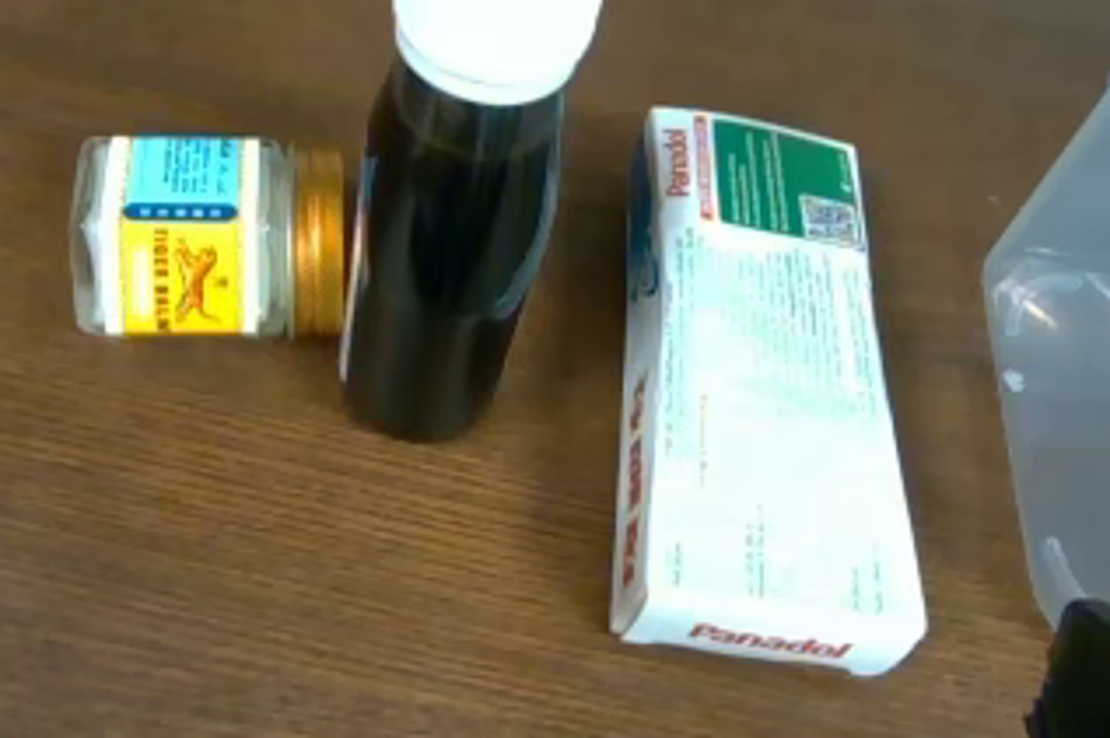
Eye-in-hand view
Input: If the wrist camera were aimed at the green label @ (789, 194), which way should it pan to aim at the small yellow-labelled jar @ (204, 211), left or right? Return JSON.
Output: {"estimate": "left"}
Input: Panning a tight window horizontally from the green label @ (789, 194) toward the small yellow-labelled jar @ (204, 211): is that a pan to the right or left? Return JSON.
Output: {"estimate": "left"}
